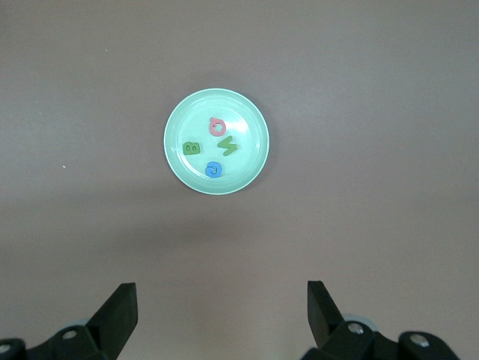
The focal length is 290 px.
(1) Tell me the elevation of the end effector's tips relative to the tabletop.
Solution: The tips are 0.420 m up.
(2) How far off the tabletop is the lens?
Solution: The camera is at 0.574 m.
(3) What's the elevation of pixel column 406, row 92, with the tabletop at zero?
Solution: Its height is 0.000 m.
